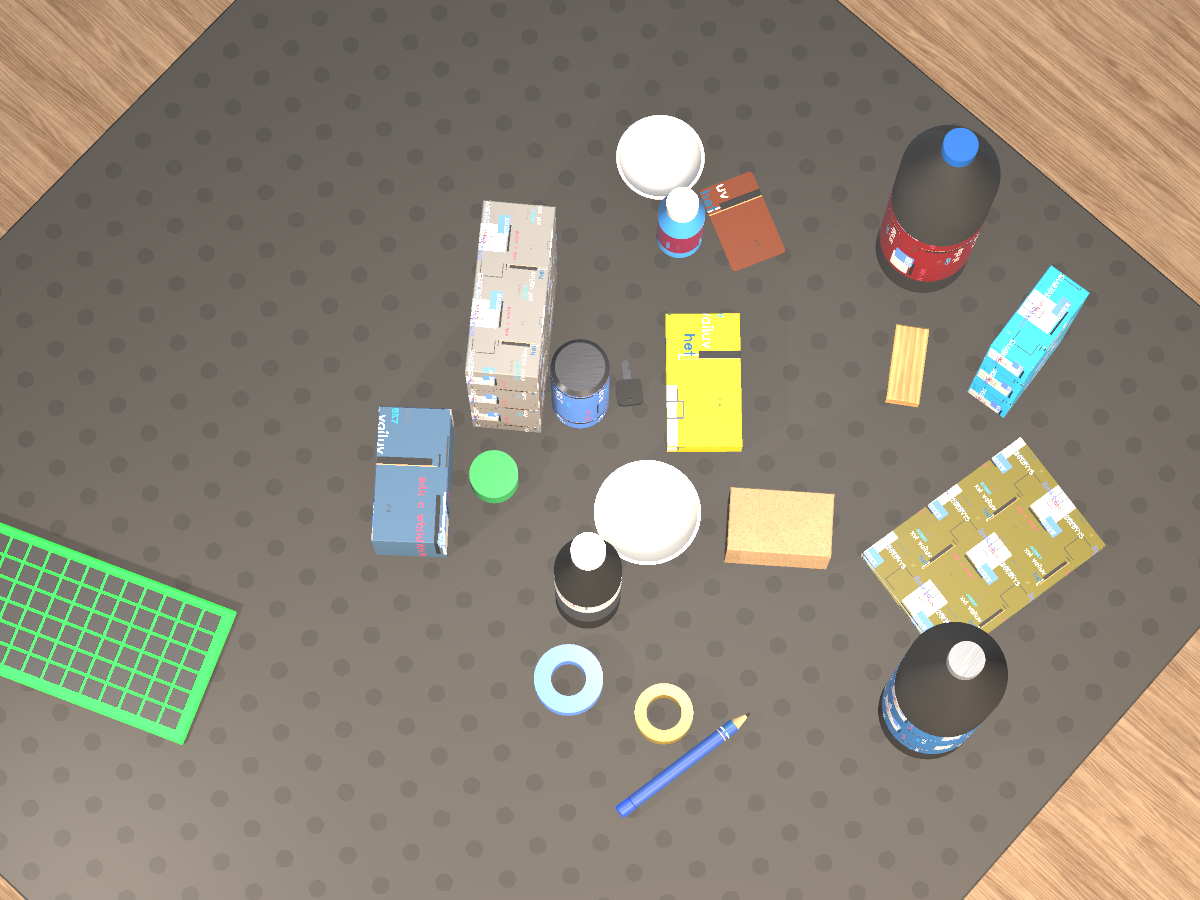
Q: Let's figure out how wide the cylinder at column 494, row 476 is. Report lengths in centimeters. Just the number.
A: 5
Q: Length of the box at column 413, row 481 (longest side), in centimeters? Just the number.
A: 13
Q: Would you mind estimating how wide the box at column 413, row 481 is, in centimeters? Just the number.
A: 7
